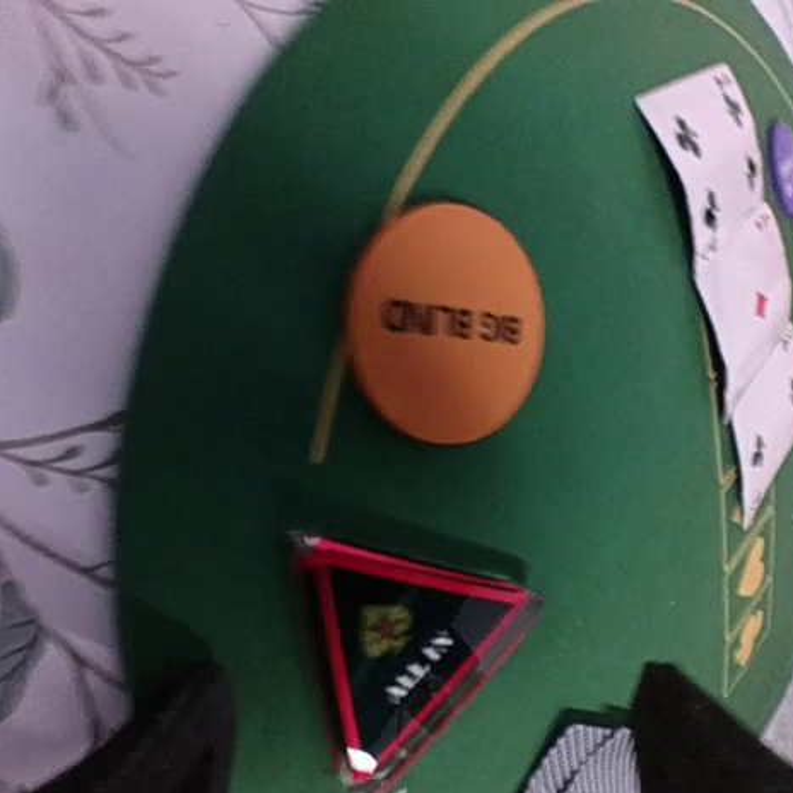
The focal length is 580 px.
* **approach-axis distance from fingertips to the black triangular marker at [411, 646] (millimeters):** 19
* **the black triangular marker at [411, 646] offset from gripper (L/R) (millimeters; count right as positive):** -5
